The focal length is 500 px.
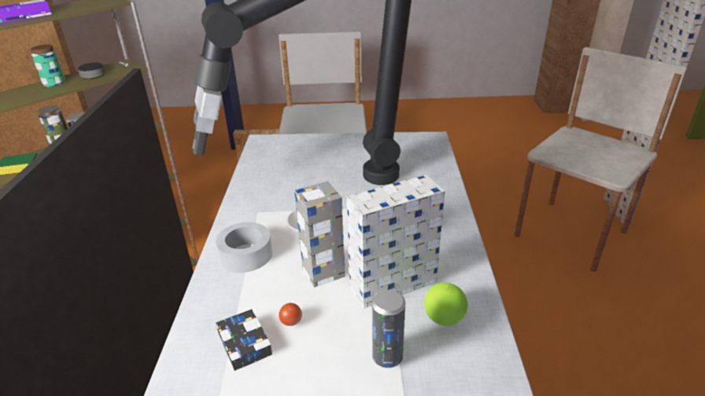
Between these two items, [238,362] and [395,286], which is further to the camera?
[395,286]

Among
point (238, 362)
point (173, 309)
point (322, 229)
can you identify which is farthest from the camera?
point (173, 309)

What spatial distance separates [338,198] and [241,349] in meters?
0.307

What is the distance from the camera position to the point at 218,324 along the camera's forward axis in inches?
34.79

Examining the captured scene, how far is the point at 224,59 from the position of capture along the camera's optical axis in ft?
3.429

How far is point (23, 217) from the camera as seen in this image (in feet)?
3.140

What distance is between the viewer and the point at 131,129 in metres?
1.413

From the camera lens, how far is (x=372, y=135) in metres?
1.271

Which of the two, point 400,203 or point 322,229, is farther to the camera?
point 322,229

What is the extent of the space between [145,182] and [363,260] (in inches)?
35.51

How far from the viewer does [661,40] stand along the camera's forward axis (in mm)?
2223

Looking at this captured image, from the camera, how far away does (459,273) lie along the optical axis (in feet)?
3.366

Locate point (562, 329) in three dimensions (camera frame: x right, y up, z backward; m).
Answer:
(0.838, -0.526, -2.010)

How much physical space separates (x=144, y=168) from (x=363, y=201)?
904 millimetres

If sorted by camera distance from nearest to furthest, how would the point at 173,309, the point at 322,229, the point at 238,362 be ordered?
1. the point at 238,362
2. the point at 322,229
3. the point at 173,309

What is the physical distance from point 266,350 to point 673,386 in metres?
1.642

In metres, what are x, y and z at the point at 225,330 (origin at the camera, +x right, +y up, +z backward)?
(-0.220, -0.230, -0.871)

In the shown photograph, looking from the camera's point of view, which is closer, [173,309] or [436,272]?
[436,272]

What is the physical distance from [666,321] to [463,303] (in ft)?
5.274

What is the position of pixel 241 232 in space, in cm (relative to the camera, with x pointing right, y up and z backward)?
(-24.3, -7.6, -109.7)

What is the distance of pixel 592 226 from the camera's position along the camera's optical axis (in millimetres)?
2567

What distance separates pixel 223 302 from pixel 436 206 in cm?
44.6

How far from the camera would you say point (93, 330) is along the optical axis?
3.932ft
